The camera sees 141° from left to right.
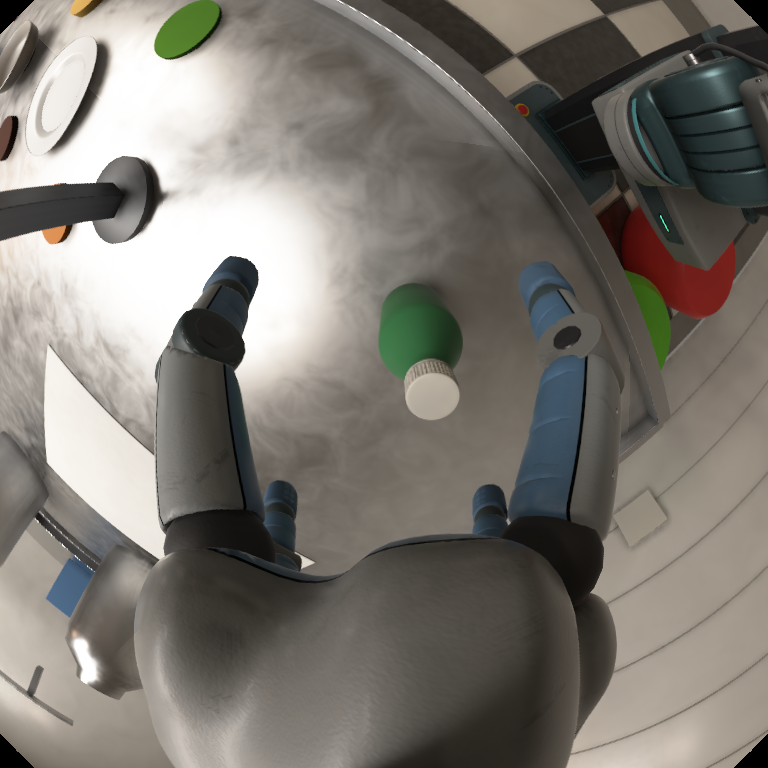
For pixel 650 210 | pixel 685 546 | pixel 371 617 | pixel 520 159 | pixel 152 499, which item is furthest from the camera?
pixel 685 546

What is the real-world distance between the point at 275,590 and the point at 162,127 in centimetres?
46.0

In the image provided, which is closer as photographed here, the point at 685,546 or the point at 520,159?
the point at 520,159

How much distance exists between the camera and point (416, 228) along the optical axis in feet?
0.96

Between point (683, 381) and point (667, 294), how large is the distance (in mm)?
632

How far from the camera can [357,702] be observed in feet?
0.06

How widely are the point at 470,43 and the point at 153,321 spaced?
142.5 cm

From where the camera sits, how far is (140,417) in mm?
418

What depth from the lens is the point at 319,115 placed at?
9.13 inches

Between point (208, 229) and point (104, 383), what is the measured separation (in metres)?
0.35

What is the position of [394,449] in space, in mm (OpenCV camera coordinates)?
(15, 91, 426)

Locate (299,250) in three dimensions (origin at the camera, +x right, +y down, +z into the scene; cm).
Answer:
(-9.0, -14.2, 30.4)

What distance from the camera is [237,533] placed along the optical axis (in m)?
0.05

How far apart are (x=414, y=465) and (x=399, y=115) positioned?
1.444ft

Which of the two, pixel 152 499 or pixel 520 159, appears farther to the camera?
pixel 152 499

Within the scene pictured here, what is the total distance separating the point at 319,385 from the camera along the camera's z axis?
381 mm

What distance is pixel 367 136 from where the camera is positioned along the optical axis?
0.24 m

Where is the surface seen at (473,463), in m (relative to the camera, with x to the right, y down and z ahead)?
(0.132, 0.117, 0.438)

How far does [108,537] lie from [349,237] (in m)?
1.20

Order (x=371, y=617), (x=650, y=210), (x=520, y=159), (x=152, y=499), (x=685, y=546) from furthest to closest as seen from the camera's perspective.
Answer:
(x=685, y=546) → (x=152, y=499) → (x=650, y=210) → (x=520, y=159) → (x=371, y=617)

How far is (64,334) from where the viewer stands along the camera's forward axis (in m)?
0.34

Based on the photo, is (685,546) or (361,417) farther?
(685,546)

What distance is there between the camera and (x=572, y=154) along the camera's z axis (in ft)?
2.17
